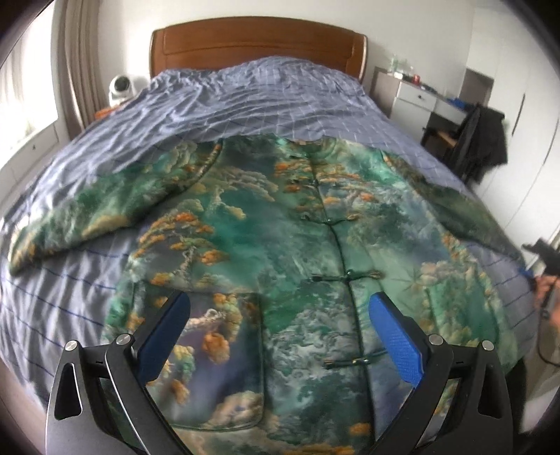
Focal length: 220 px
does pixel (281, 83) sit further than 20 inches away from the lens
yes
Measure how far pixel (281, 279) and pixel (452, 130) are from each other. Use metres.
2.837 metres
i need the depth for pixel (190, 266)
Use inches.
8.3 inches
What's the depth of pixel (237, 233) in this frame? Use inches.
10.0 inches
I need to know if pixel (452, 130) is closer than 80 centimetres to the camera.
no
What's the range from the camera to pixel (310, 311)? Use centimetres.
19.7 centimetres
